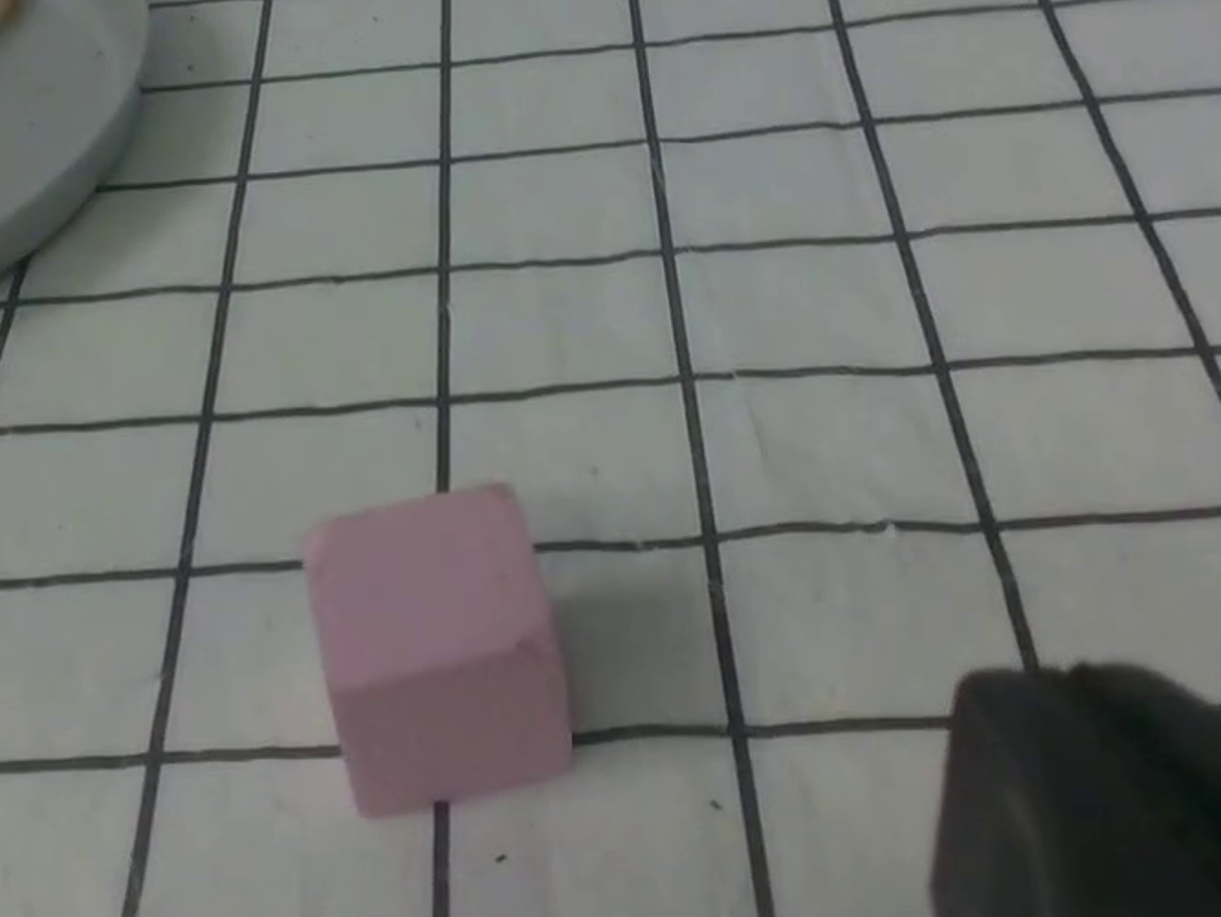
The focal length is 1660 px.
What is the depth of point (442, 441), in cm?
31.9
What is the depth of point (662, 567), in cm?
29.1
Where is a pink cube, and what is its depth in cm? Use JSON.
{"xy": [439, 650], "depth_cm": 24.1}
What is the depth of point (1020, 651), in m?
0.270
